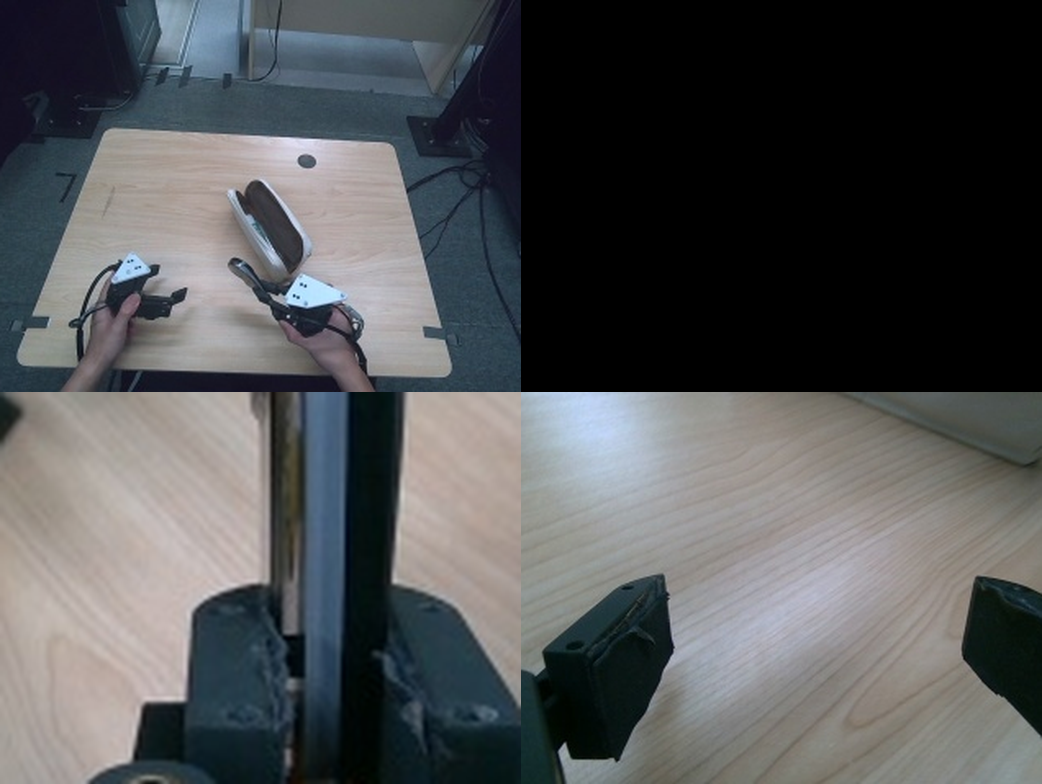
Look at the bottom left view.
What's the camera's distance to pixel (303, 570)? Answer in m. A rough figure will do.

Roughly 0.09 meters.

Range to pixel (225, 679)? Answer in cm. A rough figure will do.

It's roughly 8 centimeters from the lens.

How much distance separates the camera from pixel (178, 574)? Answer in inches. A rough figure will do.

Estimated at 10 inches.

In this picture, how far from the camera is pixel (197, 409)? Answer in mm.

Its depth is about 321 millimeters.

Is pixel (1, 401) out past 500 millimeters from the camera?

no

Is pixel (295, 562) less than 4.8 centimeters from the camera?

no

